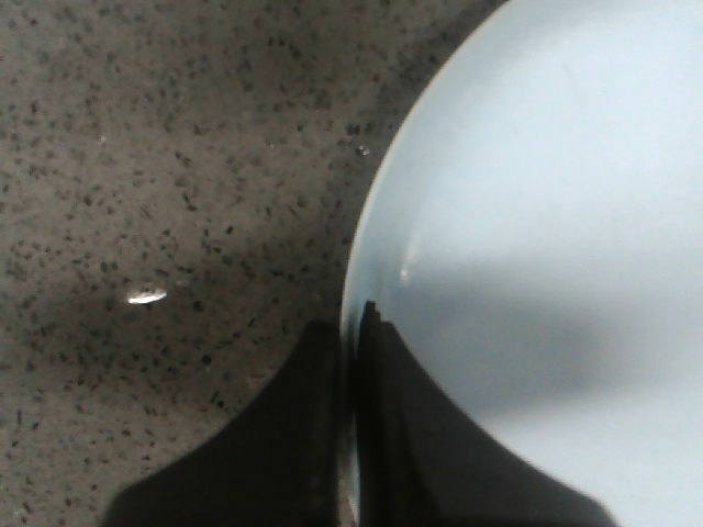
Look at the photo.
farther from lens, the point at <331, 438> or the point at <659, 202> ... point at <659, 202>
the point at <304, 124> distance from lens (mm) ... 125
the point at <447, 477> distance from lens (mm) ... 65
the point at <657, 260> z distance from camera (mm) ... 137
estimated depth of the point at <452, 155> (mm) ... 130
the point at <167, 167> distance from lens (mm) ... 124
